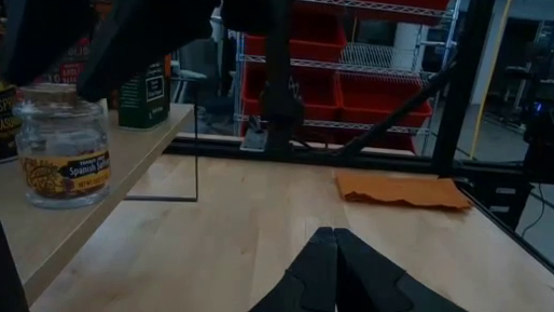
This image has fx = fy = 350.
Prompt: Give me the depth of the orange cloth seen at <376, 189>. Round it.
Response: 65 cm.

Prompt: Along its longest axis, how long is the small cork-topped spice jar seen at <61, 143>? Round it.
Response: 7 cm.

